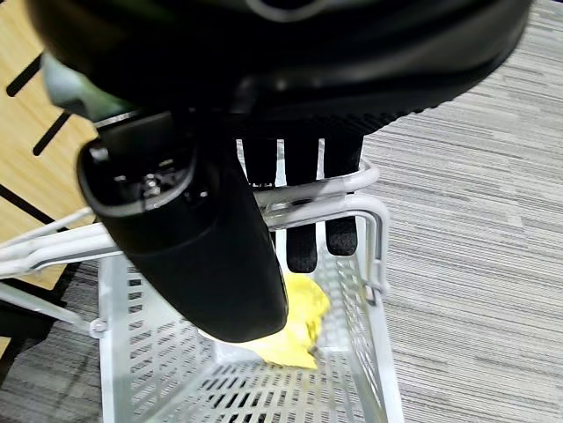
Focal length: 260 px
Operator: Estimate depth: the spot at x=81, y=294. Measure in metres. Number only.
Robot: 0.611
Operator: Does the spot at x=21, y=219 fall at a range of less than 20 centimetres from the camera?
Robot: no
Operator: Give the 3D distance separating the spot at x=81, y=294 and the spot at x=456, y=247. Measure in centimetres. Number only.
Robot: 92.9
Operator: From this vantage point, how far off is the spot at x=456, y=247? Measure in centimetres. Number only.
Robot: 69.6
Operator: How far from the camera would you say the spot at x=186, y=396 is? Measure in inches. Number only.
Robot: 12.6
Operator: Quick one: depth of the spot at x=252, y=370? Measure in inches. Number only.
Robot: 15.0
